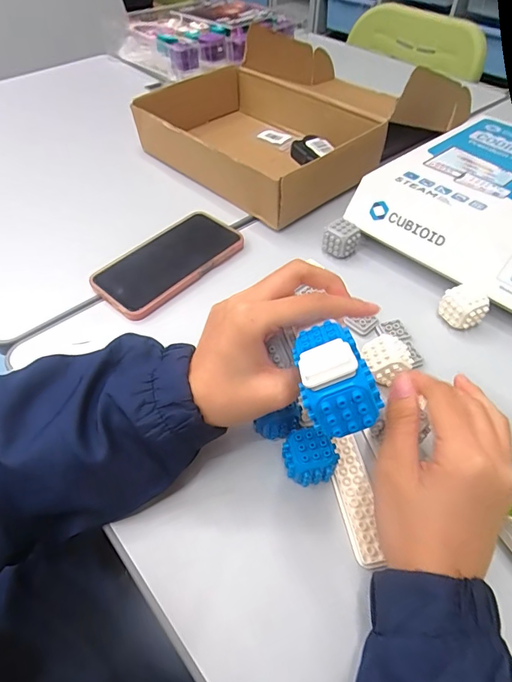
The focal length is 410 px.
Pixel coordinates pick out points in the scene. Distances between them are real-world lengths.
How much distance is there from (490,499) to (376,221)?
32.6 cm

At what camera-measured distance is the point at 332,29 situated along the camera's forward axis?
6.250ft

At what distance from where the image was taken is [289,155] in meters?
0.604

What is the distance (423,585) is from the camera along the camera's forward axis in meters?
0.211

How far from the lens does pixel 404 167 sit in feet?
1.560

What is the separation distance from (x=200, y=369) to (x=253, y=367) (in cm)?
3.6

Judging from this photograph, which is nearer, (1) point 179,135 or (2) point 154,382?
(2) point 154,382

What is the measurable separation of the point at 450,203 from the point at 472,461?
1.047 feet

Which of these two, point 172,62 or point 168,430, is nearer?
point 168,430

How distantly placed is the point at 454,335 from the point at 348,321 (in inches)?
4.23

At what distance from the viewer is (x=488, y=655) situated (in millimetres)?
197

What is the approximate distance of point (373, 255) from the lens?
18.75 inches

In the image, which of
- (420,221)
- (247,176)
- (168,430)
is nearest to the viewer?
(168,430)

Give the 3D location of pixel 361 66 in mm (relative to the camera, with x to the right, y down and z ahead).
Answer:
(270, -700, 1043)

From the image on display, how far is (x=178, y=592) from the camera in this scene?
0.271 meters

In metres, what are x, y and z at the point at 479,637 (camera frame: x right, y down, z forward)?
(0.109, 0.145, 0.201)

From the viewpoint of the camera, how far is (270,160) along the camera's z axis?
0.610 m

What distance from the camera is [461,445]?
218mm

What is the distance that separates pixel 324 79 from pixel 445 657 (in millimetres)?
896

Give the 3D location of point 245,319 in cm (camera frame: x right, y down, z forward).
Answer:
(-0.6, -1.3, 24.8)

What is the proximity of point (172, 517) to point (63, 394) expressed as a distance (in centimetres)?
11.7

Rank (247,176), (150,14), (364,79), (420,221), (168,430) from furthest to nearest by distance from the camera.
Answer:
(364,79) → (150,14) → (247,176) → (420,221) → (168,430)
